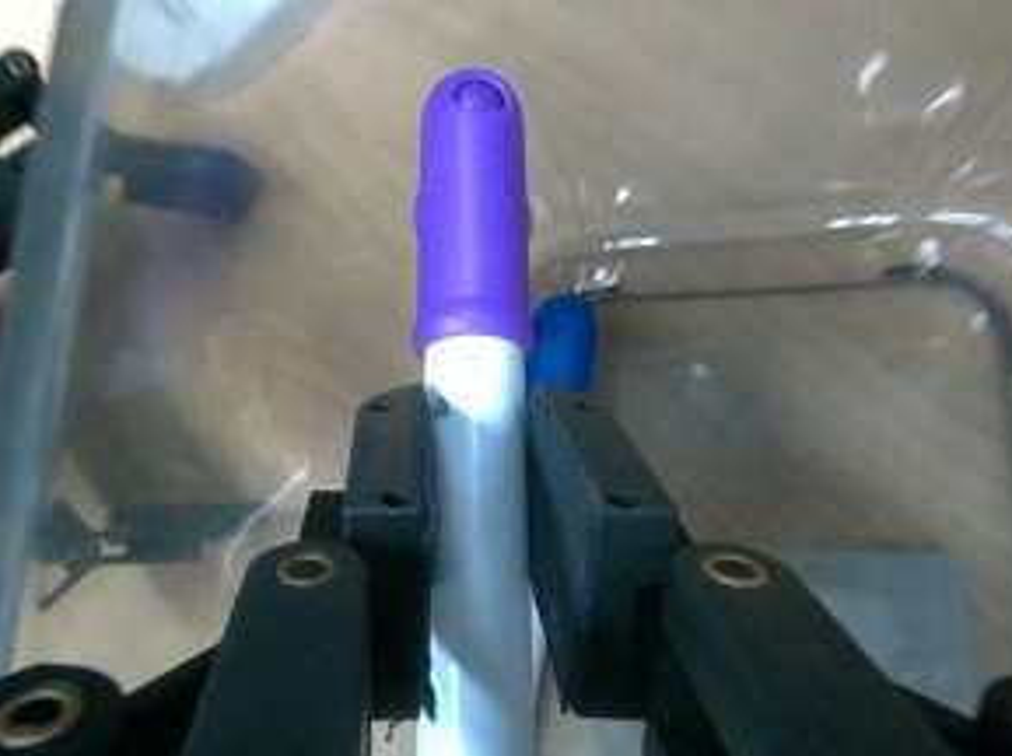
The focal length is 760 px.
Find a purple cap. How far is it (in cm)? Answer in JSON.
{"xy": [470, 218], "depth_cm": 11.1}
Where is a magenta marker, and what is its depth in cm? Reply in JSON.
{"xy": [470, 334], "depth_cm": 10.7}
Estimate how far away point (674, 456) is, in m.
0.179
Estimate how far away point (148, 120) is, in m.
0.259
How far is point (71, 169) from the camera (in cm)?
8.7
